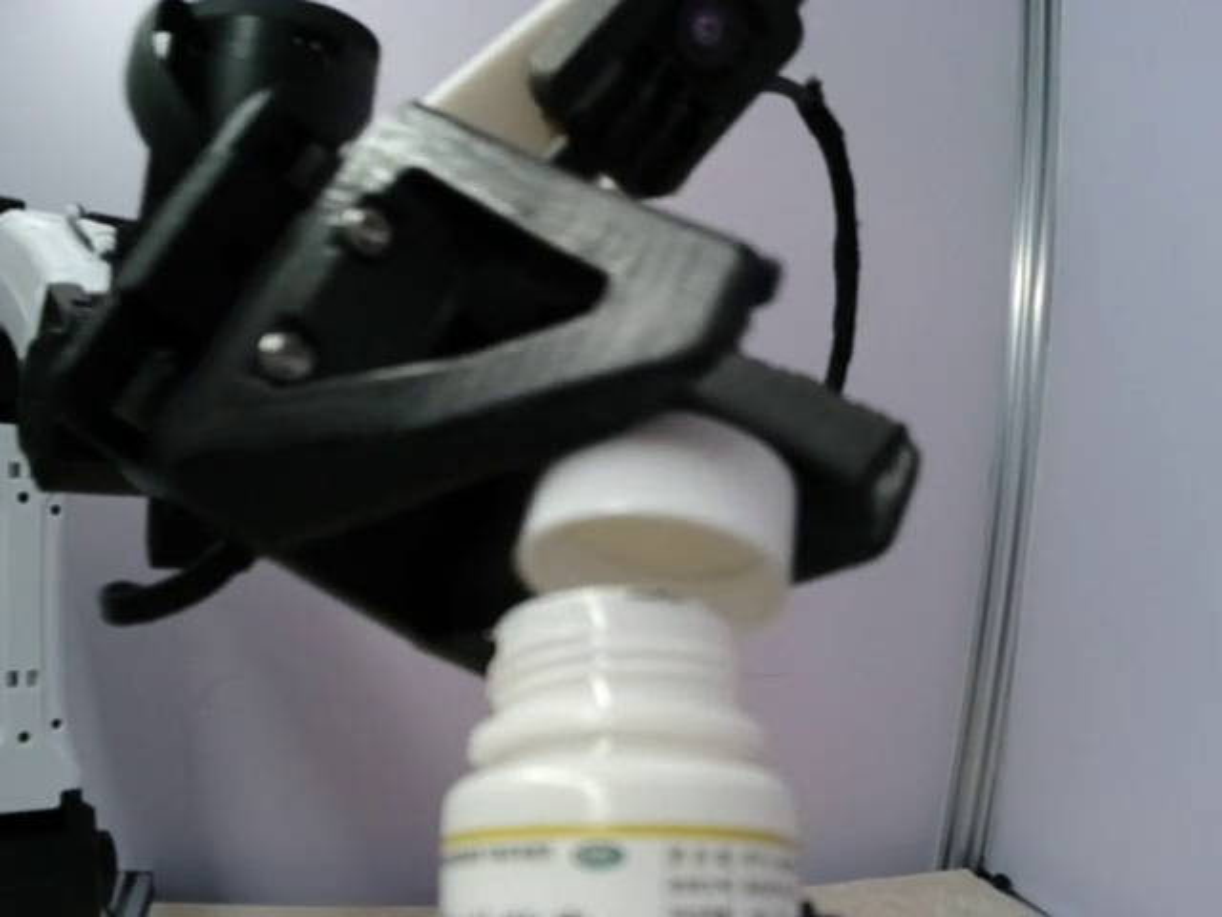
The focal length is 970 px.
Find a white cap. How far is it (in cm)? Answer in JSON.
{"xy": [680, 507], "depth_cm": 9.3}
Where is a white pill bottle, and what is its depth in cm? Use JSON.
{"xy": [621, 793], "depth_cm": 7.5}
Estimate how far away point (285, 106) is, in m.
0.147
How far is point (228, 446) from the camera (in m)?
0.117
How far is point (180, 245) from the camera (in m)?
0.137
